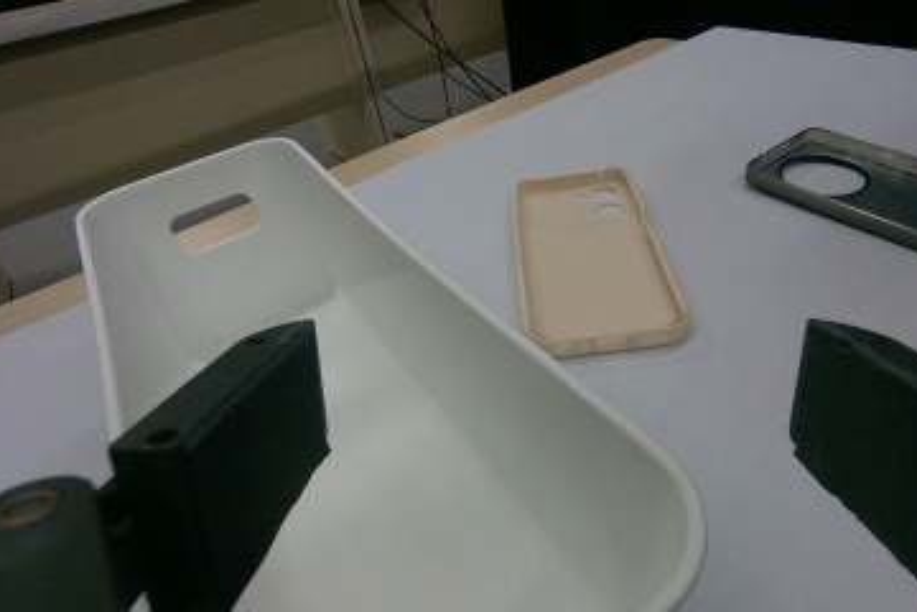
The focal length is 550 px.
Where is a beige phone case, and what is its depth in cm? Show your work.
Position in the image: (599, 291)
Opposite edges: (519, 271), (660, 253)
Apparent span = √((660 - 519)² + (271 - 253)²) = 142 px
Physical span ≈ 8.4 cm
Depth = focal length · physical span / apparent span = 550 · 8.4 / 142 = 32.5 cm
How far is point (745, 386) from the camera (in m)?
0.244
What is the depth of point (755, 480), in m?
0.208
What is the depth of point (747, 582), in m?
0.181
